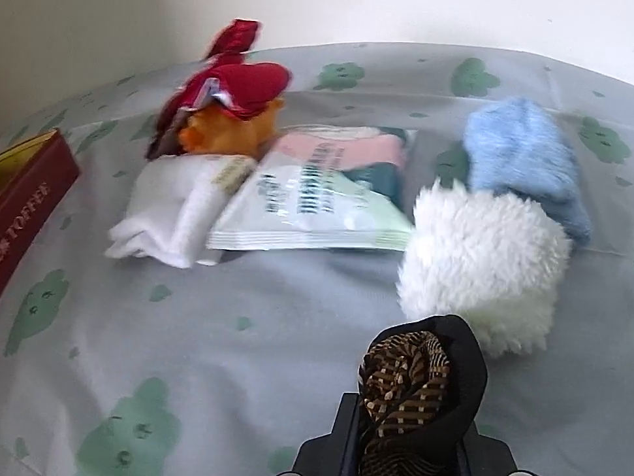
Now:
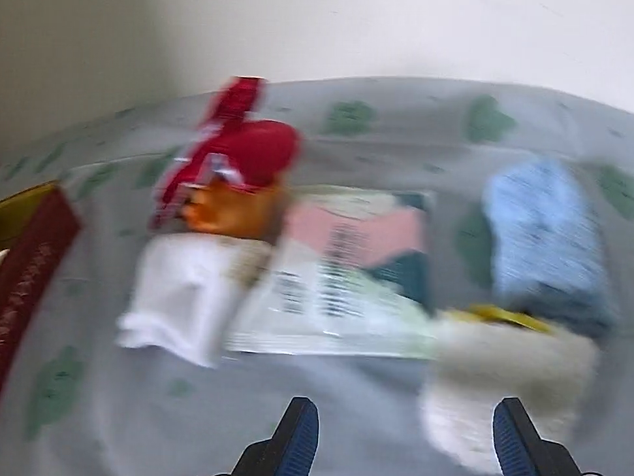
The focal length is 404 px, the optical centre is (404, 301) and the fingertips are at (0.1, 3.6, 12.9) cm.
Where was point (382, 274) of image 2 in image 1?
[357, 176]
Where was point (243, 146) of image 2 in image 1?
[238, 74]
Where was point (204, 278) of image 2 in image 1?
[190, 188]
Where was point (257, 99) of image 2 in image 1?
[254, 41]
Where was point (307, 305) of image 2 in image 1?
[284, 203]
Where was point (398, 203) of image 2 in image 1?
[379, 132]
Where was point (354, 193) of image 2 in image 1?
[339, 127]
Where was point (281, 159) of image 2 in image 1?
[273, 91]
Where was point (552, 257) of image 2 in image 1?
[523, 167]
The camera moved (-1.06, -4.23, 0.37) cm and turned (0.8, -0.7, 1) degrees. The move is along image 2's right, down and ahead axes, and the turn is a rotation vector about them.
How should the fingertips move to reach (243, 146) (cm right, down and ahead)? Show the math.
Same point in image 1: (238, 74)
Lens distortion: too large to triangulate
Depth by eye ≈ 17.8 cm
Right of the camera ≈ -8.0 cm
Down from the camera ≈ -7.7 cm
Offset = (right, down, depth) − fingertips = (-8.0, -7.7, 17.8) − (0.1, 3.6, 12.9) = (-8.1, -11.3, 4.9) cm
Between the fingers? no
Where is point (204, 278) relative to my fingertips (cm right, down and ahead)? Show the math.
Same point in image 1: (190, 188)
Lens distortion: too large to triangulate
Depth by eye ≈ 18.1 cm
Right of the camera ≈ -9.9 cm
Down from the camera ≈ -1.2 cm
Offset = (right, down, depth) − fingertips = (-9.9, -1.2, 18.1) − (0.1, 3.6, 12.9) = (-10.0, -4.8, 5.2) cm
Between the fingers? no
